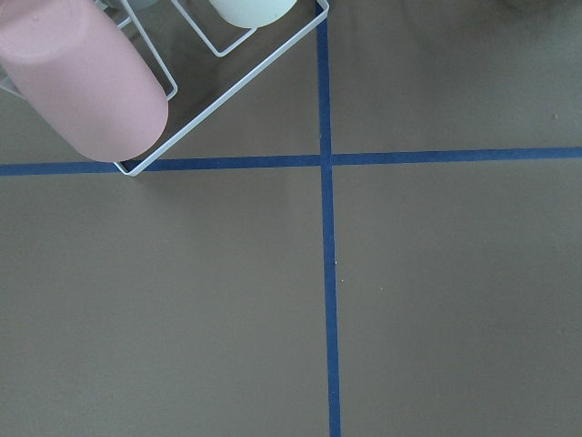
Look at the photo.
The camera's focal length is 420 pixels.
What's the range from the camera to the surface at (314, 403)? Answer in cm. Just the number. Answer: 37.4
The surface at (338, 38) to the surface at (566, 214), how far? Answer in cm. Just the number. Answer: 25.6
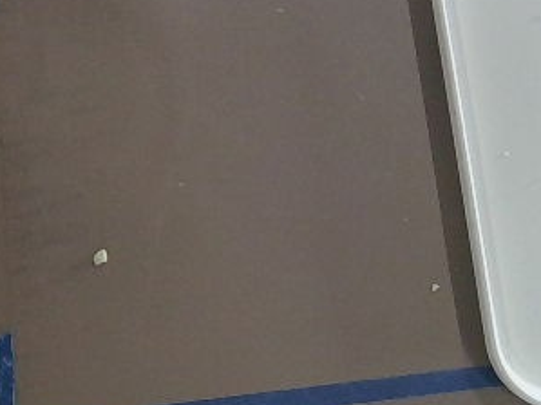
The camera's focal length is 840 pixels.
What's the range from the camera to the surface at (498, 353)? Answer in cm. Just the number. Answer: 36.8
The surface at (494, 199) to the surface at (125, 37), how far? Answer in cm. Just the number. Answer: 18.2
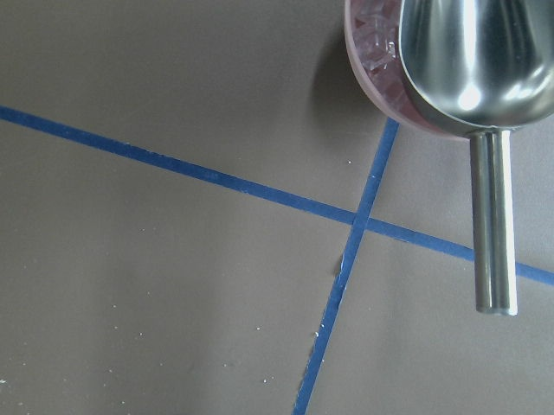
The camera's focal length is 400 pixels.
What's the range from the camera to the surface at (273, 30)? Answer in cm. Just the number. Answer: 30.0
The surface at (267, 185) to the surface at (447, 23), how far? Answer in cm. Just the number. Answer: 15.9
